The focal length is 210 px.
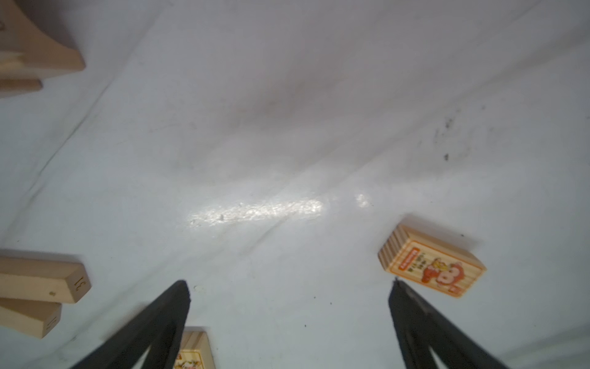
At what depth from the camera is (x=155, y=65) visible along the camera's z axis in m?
0.112

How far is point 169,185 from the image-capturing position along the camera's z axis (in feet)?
0.450

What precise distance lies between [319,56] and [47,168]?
0.608 ft

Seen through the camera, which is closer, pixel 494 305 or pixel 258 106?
pixel 258 106

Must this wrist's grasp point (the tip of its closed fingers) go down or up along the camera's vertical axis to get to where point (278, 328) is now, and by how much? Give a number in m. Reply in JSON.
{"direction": "down", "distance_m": 0.077}

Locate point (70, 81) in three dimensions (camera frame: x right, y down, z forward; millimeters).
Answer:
(-123, -50, 116)

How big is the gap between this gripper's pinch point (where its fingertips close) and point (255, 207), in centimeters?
6.0

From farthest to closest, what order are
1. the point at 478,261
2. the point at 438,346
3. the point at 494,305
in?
the point at 494,305
the point at 478,261
the point at 438,346

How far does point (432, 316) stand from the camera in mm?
70

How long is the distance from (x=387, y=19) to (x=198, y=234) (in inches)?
6.62

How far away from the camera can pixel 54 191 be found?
142 millimetres

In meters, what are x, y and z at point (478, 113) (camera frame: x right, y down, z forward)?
(0.107, -0.032, 0.115)

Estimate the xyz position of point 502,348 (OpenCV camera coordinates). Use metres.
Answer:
(0.190, 0.144, 0.183)

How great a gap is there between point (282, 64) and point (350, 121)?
47 mm

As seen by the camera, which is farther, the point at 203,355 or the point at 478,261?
the point at 203,355

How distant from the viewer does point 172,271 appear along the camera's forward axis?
0.165m

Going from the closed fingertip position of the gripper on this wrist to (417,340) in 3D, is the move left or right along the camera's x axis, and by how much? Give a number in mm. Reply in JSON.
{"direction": "right", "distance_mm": 51}

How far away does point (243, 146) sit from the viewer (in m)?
0.126

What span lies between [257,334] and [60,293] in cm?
15.8

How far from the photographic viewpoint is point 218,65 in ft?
0.363

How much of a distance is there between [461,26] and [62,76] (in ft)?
0.698

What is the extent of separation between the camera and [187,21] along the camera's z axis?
10.4 cm

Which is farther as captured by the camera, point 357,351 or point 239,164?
point 357,351

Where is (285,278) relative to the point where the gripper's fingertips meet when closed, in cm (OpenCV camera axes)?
(-0.1, 2.5, 6.8)

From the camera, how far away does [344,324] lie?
7.07 inches

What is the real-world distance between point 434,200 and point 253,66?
0.136 metres

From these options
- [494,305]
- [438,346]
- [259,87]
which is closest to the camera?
[438,346]
